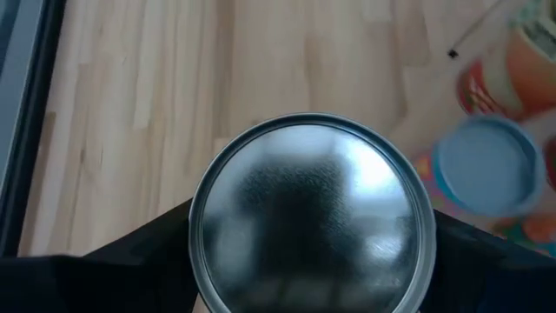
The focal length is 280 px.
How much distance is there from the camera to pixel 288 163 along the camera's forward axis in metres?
0.09

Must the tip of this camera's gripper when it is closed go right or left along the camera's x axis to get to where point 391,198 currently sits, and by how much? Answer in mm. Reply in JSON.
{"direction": "right", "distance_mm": 23}

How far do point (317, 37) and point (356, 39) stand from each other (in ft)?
0.20

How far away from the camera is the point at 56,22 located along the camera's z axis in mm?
441

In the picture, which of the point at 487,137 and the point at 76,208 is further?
the point at 76,208

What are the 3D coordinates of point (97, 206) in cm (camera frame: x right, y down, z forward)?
(-24.6, 6.4, 37.7)

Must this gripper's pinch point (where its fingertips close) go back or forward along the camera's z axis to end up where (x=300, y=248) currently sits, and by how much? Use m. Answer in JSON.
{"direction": "back", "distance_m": 0.027}

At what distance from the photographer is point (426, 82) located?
1.358 feet

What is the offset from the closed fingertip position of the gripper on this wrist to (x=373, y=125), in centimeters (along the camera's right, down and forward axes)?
(12.4, -6.7, 29.0)

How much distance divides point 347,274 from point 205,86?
0.39 metres

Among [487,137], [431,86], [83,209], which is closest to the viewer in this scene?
[487,137]

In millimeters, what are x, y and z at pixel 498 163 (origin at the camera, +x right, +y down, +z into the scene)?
(139, 2, 177)

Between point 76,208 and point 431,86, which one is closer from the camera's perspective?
point 76,208

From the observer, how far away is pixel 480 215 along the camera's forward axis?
6.74 inches

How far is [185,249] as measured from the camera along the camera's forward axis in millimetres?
77

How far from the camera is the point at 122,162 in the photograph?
39.2cm

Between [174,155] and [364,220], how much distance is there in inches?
14.03

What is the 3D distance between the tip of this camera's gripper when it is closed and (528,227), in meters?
0.18

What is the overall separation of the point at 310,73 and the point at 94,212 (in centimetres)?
35.9

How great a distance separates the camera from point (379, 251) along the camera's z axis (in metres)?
0.08

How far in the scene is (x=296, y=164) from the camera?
87 millimetres

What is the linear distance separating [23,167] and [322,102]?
423 millimetres

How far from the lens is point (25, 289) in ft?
0.12

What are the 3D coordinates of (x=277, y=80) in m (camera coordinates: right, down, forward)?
(-0.003, -0.117, 0.418)

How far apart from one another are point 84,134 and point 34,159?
0.07 m

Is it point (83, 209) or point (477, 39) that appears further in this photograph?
point (477, 39)

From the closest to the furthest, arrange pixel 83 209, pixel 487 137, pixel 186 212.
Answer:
1. pixel 186 212
2. pixel 487 137
3. pixel 83 209
